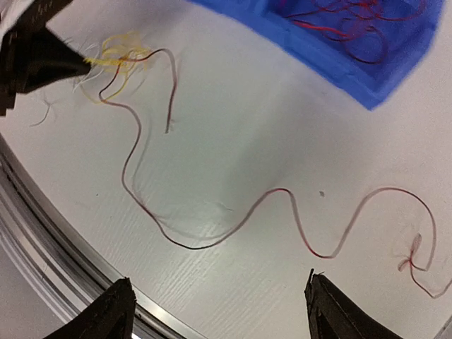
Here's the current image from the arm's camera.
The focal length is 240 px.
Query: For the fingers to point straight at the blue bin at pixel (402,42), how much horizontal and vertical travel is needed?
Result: 24.5 cm right and 13.9 cm up
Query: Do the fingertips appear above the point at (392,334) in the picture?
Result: yes
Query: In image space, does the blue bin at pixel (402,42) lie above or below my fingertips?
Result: above
